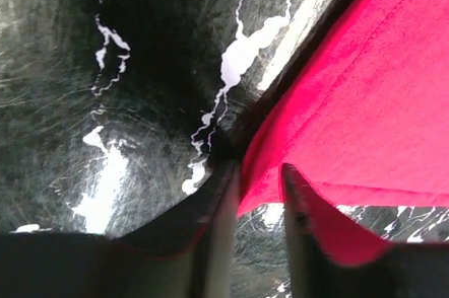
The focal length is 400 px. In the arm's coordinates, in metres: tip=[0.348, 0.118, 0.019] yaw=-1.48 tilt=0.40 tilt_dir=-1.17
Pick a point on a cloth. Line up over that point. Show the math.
Cloth: pixel (441, 94)
Where the gripper would land: (257, 167)
Gap right in the image ≈ 0.085 m
Gap up in the image ≈ 0.009 m
Image right, in the arm's axes = (cos(yaw), sin(yaw)) = (cos(-1.48), sin(-1.48)) = (0.091, -0.996)
Image up, in the arm's axes = (-sin(yaw), cos(yaw)) = (0.996, 0.091)
Move = gap right × image right + gap up × image up = 0.085 × (0.091, -0.996) + 0.009 × (0.996, 0.091) = (0.017, -0.084) m
Target = tip + move = (0.348, 0.118) + (0.017, -0.084) = (0.365, 0.034) m
Distance to move = √(0.017² + (-0.084)²) = 0.086 m
Lined up before moving (within 0.02 m)? 0.086 ≥ 0.02, so no
